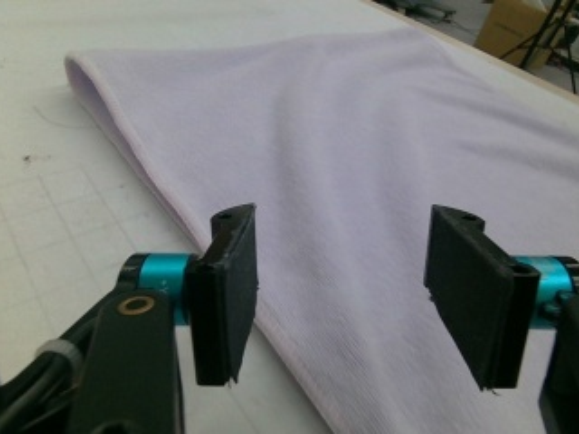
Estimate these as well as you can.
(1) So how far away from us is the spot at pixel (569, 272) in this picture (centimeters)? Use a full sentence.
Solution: In camera coordinates, the spot at pixel (569, 272) has a depth of 7.4 cm.
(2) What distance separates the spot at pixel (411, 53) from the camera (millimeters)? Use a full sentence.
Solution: The spot at pixel (411, 53) has a depth from the camera of 437 mm.
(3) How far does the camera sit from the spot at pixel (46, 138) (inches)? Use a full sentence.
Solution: Looking through the camera, the spot at pixel (46, 138) is about 8.7 in away.
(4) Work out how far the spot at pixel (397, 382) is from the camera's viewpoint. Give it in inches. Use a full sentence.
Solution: From the viewpoint of this photo, the spot at pixel (397, 382) is 5.8 in away.
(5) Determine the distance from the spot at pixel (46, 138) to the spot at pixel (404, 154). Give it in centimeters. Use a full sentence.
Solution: The actual distance between the spot at pixel (46, 138) and the spot at pixel (404, 154) is close to 22.2 cm.
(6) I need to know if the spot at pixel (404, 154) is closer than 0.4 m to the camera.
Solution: yes
